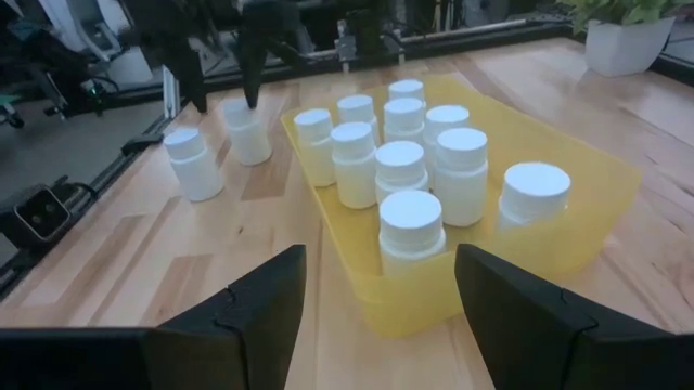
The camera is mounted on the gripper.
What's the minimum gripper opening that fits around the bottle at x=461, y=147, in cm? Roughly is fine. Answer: That'd be about 4 cm.
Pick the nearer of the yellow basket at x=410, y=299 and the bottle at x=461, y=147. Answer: The yellow basket is closer to the camera.
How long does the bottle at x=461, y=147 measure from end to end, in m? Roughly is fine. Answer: I make the bottle at x=461, y=147 about 0.08 m.
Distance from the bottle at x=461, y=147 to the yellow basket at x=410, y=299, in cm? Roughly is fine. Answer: Best guess: 12 cm.
